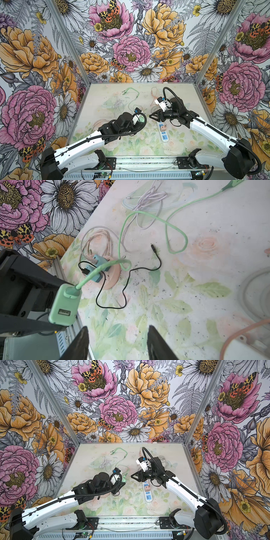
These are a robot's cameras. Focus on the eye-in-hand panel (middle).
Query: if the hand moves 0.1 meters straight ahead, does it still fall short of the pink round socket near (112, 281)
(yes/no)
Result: Yes.
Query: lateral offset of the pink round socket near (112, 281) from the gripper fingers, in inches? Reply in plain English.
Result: The side-to-side move that centers the gripper on the pink round socket near (112, 281) is 0.4 inches left.
